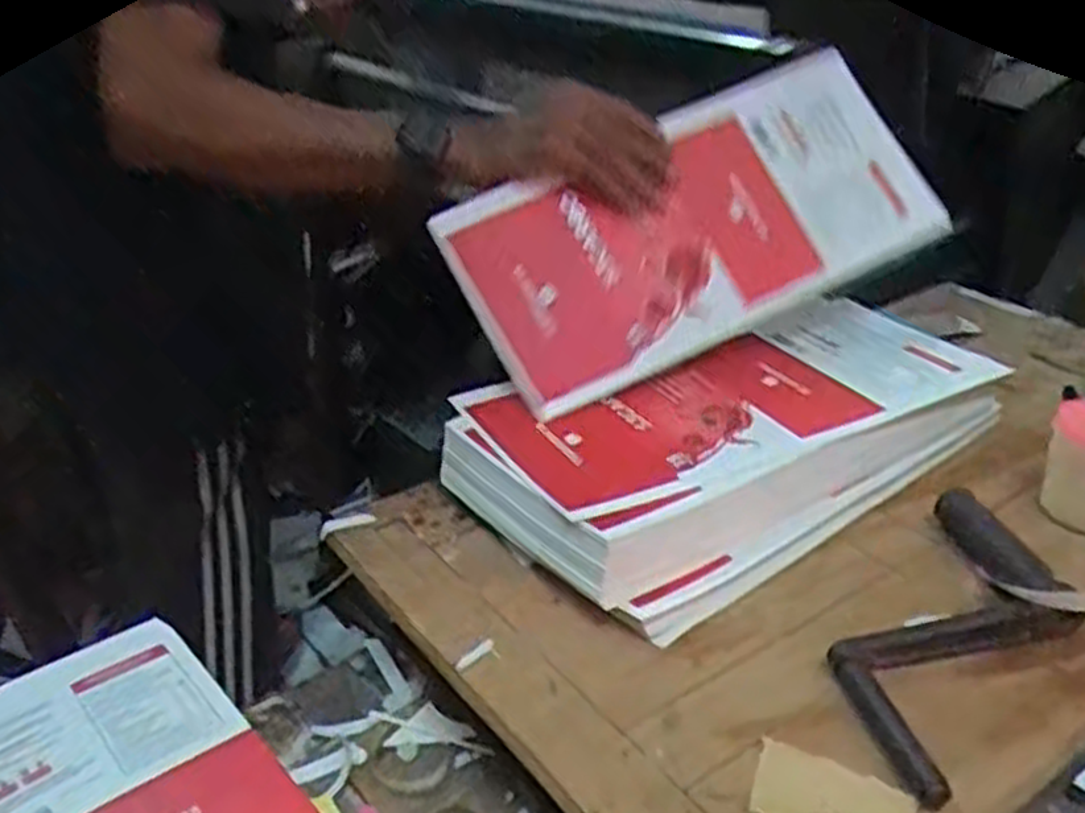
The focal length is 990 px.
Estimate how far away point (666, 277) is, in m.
0.757
